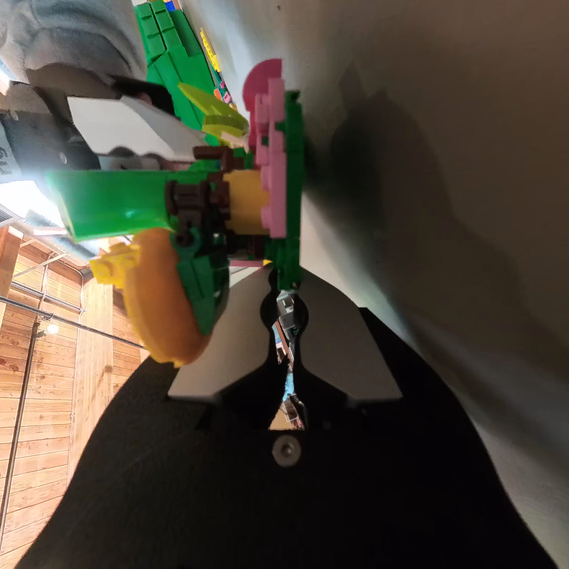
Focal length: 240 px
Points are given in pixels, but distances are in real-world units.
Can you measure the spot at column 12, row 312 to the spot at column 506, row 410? The real-world distance between the spot at column 12, row 312 and the spot at column 506, row 410 is approximately 386.7 centimetres.
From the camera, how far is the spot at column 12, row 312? From the lens, the spot at column 12, row 312 is about 254.5 centimetres away.
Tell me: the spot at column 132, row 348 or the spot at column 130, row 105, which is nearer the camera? Checking the spot at column 132, row 348 against the spot at column 130, row 105, the one with less depth is the spot at column 130, row 105.
